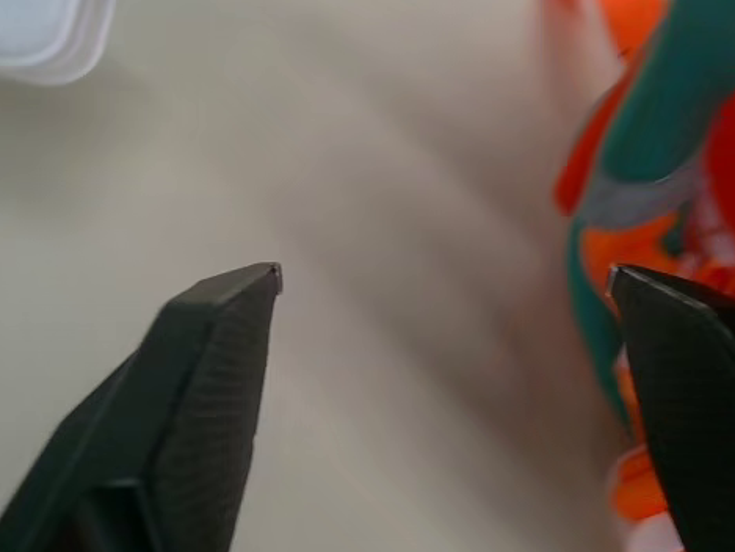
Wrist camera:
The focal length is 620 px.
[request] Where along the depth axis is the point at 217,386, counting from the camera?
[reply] 7.2 cm
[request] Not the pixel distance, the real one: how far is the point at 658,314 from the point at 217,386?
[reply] 6.0 cm
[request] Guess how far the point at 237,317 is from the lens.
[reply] 8.0 cm
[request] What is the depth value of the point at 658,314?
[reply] 8.4 cm
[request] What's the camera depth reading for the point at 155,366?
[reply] 6.8 cm
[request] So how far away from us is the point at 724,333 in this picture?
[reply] 6.8 cm
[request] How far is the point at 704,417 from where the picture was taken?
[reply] 7.0 cm
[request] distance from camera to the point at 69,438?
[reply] 6.3 cm
